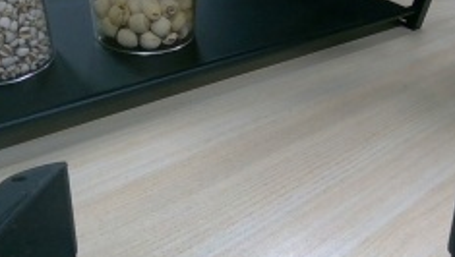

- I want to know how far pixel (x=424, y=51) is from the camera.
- 11.6 inches
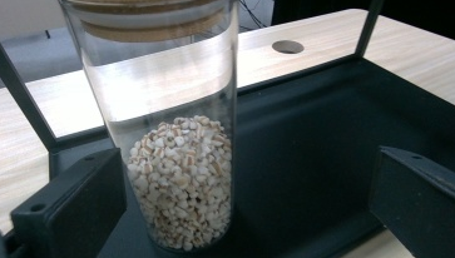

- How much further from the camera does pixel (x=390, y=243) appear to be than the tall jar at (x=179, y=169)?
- 2.1 inches
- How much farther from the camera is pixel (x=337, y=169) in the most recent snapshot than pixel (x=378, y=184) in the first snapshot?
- 1.7 inches
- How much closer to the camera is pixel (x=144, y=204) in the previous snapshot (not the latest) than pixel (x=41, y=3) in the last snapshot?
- 47.5 inches
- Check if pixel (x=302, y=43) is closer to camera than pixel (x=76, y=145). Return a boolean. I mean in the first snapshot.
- false
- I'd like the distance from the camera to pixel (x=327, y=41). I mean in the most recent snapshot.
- 18.0 inches
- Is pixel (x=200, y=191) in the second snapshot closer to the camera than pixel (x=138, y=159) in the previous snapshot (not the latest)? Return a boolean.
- true
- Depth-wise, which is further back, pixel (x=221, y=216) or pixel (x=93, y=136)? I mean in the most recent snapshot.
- pixel (x=93, y=136)
